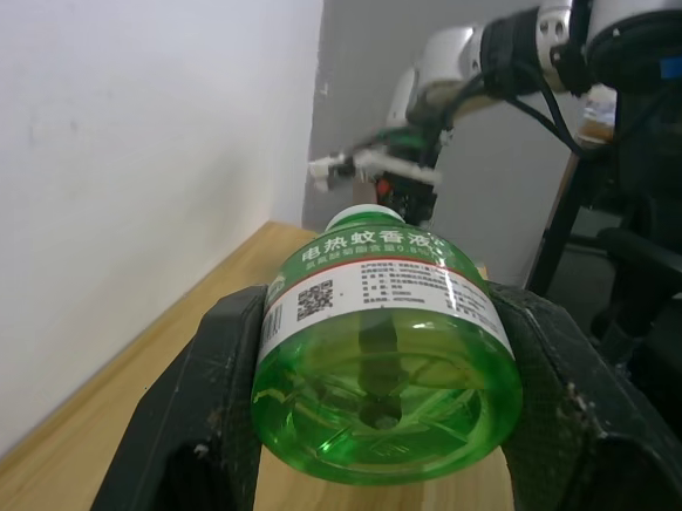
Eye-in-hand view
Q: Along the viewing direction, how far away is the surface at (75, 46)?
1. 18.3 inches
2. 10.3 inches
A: 2. 10.3 inches
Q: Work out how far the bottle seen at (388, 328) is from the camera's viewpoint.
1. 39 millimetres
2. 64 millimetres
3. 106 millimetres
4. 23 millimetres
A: 2. 64 millimetres
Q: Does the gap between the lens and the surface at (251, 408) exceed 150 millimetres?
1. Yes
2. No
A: 2. No
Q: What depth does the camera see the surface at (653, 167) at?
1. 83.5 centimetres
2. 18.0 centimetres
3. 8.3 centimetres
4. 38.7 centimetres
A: 1. 83.5 centimetres
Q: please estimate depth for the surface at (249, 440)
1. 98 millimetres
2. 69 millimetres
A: 2. 69 millimetres
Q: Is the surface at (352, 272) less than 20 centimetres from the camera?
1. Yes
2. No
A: 1. Yes
